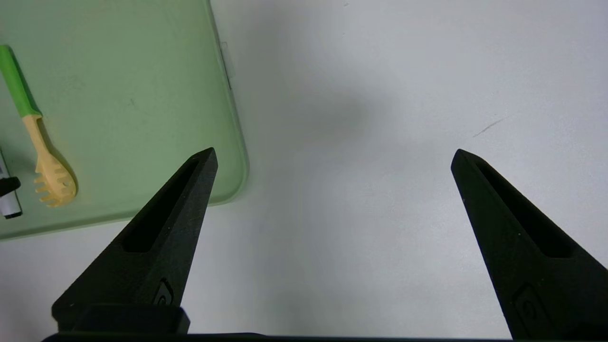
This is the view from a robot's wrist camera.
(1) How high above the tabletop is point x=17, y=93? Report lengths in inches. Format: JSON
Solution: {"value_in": 0.7}
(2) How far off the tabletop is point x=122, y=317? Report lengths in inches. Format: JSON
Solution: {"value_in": 8.7}
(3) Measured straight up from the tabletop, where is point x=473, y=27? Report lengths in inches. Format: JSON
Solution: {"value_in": 0.0}
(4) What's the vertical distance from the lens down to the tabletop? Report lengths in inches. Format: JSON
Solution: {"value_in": 10.3}
